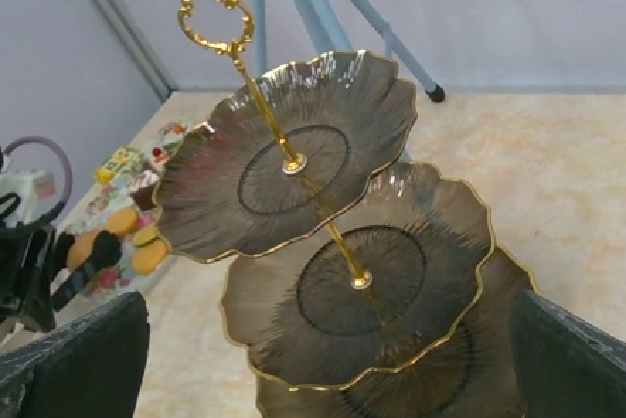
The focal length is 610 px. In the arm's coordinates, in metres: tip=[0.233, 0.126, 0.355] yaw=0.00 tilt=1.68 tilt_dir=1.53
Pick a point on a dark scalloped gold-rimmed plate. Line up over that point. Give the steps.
Dark scalloped gold-rimmed plate: pixel (241, 209)
Where the gripper would land: below the image
Error right in the image ≈ -0.094 m
Error up in the image ≈ 0.174 m
Image right, in the arm's axes = (cos(yaw), sin(yaw)) = (cos(0.00), sin(0.00)) = (1.000, 0.000)
Image up, in the arm's axes = (-sin(yaw), cos(yaw)) = (0.000, 1.000)
Move = error right * image right + error up * image up = -0.094 * (1.000, 0.000) + 0.174 * (0.000, 1.000) = (-0.094, 0.174) m
New position = tip + move = (0.233, 0.126) + (-0.094, 0.174) = (0.139, 0.300) m
Distance to move = sqrt((-0.094)^2 + 0.174^2) = 0.198 m
Lined up before moving (within 0.02 m)? 0.198 >= 0.02, so no
